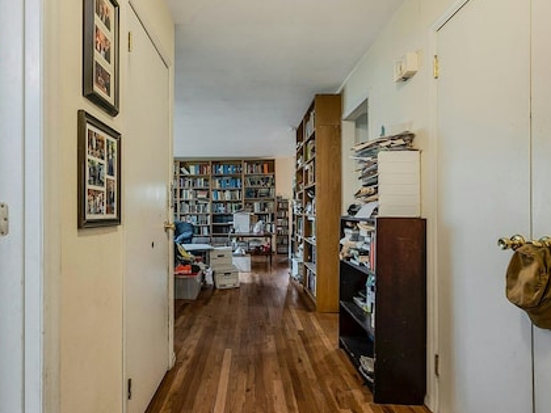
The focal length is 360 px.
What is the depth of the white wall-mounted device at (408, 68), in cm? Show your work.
Edges: (407, 53), (407, 80)
True size ~ 15.7 cm
Size in the image = 80 - 53 = 27 px
Depth = focal length * true size / size in the image = 360 * 15.7 / 27 = 209.3 cm
